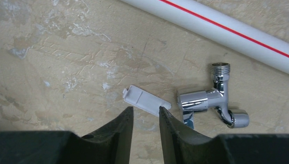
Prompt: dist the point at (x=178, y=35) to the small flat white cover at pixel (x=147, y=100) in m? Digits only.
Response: 0.084

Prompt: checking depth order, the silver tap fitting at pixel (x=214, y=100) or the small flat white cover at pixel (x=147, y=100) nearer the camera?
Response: silver tap fitting

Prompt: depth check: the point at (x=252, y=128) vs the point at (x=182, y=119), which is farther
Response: point at (x=252, y=128)

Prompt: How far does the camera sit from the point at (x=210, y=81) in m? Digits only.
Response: 0.177

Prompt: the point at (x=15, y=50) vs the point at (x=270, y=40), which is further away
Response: point at (x=15, y=50)

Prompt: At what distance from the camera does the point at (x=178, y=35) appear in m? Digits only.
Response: 0.164

